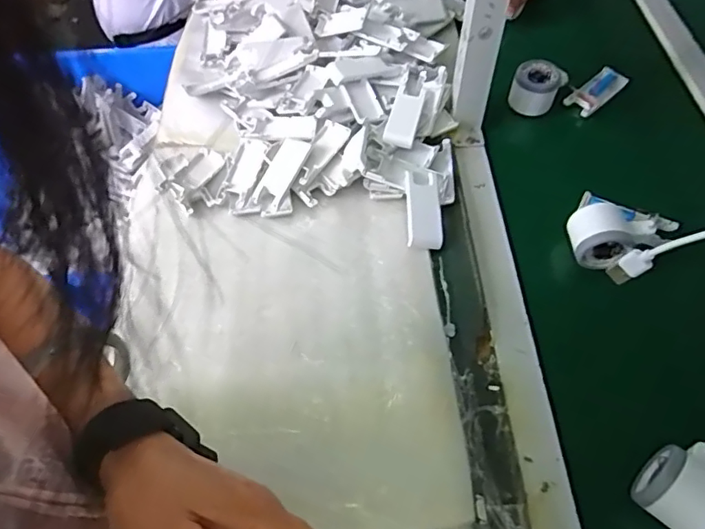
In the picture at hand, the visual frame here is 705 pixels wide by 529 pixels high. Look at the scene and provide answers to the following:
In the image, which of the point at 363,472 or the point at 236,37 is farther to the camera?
the point at 236,37

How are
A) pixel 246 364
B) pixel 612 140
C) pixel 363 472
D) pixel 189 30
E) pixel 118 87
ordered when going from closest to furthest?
pixel 363 472 → pixel 246 364 → pixel 612 140 → pixel 189 30 → pixel 118 87

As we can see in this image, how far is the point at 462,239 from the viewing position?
0.641 metres

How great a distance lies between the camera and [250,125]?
73.7 centimetres

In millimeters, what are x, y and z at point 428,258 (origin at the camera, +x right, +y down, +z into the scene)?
(86, -7, 632)

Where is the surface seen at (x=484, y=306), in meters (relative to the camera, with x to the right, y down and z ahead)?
(0.140, 0.045, 0.592)

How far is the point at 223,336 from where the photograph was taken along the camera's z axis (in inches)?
22.91

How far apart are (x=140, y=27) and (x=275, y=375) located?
0.772 meters

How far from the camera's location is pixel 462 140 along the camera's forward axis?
73.1 centimetres

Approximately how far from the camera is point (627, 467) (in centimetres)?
57.6

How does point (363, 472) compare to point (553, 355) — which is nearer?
point (363, 472)

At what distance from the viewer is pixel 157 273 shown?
2.046ft

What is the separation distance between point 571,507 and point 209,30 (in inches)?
31.47

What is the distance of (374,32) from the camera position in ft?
2.586

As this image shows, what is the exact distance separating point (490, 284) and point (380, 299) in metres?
0.121

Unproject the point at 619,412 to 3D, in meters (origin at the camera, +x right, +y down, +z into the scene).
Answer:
(0.280, 0.156, 0.594)

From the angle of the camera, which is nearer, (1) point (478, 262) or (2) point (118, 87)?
(1) point (478, 262)

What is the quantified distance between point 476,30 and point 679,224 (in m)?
0.327

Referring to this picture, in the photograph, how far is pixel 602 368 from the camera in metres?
0.613

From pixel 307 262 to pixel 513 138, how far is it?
0.359 metres

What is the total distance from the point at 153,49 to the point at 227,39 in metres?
0.229

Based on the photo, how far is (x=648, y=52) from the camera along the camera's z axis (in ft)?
2.824

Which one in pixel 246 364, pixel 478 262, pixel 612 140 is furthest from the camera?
pixel 612 140
